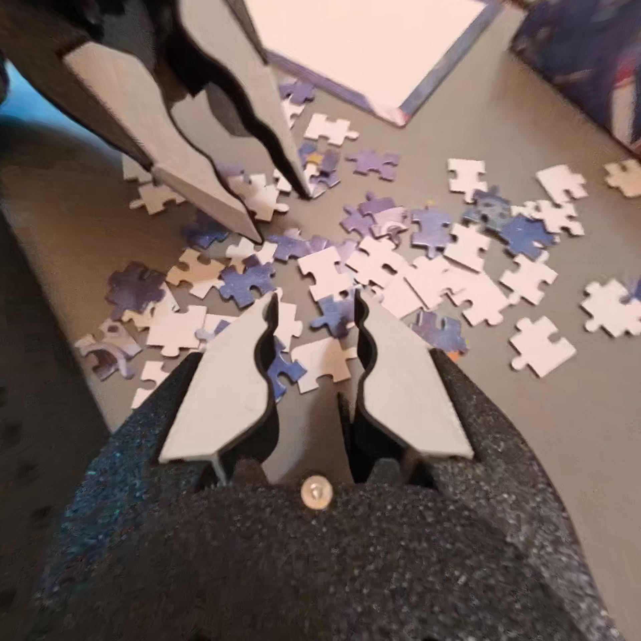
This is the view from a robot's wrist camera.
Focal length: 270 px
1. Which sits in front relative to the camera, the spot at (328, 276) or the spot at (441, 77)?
The nearer to the camera, of the spot at (328, 276) and the spot at (441, 77), is the spot at (328, 276).
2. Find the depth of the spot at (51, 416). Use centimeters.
The camera sees the spot at (51, 416) at a depth of 13.8cm.
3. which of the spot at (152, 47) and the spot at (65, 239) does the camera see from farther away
Of the spot at (152, 47) and the spot at (65, 239), the camera is farther from the spot at (65, 239).
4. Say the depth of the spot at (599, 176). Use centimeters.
The spot at (599, 176) sits 21.2cm from the camera.
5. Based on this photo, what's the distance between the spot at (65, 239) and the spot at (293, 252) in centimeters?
Measured point to point, the spot at (65, 239) and the spot at (293, 252) are 15.9cm apart.
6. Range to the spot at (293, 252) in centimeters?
The photo places the spot at (293, 252) at a depth of 18.7cm.
